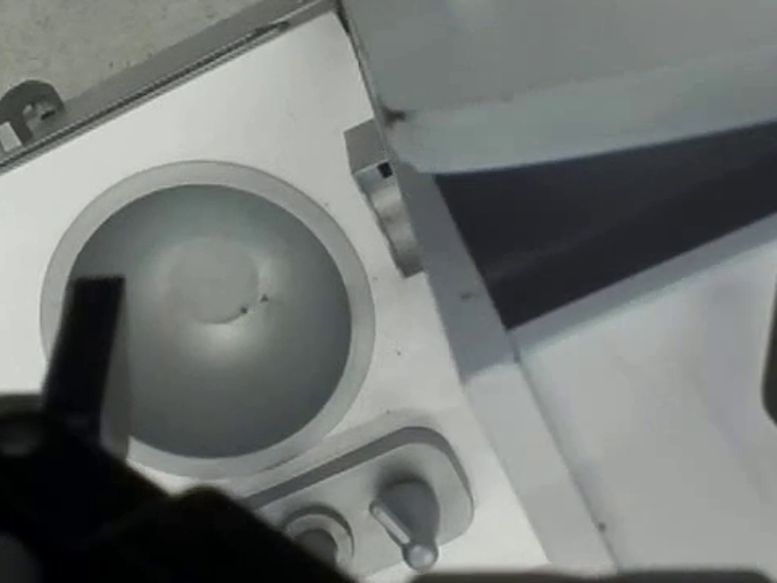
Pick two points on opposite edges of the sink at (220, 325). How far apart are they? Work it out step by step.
True span: about 17.3 cm
Endpoints: (113, 190), (314, 444)
Apparent span = sqrt((314 - 113)^2 + (444 - 190)^2) = 324 px
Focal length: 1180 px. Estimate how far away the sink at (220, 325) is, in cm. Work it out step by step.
Depth = focal length * true span / apparent span = 1180 * 17.3 / 324 = 63.0 cm
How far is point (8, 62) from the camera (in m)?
1.042
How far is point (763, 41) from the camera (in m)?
0.151
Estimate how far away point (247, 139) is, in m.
0.591
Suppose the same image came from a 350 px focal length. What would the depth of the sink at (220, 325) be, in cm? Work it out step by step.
Depth = focal length * true span / apparent span = 350 * 17.3 / 324 = 18.7 cm
